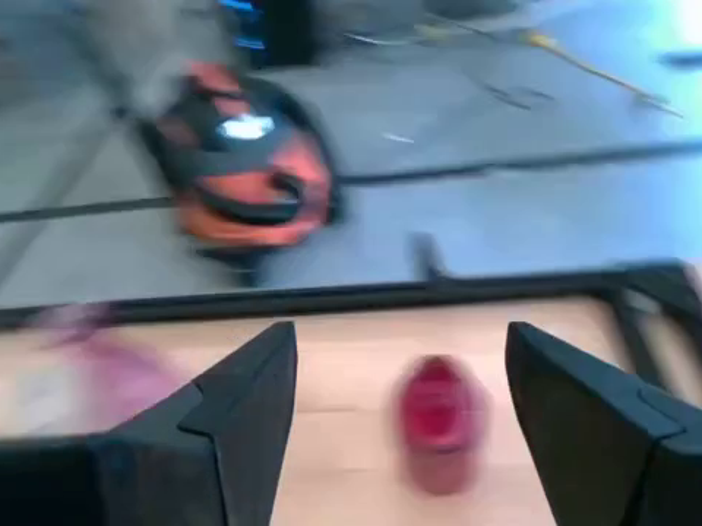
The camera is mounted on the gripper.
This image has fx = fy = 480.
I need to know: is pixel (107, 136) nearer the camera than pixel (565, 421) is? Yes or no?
no
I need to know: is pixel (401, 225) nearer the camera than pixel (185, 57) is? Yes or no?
yes
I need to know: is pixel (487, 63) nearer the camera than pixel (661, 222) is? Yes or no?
no
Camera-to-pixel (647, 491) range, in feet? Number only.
0.2
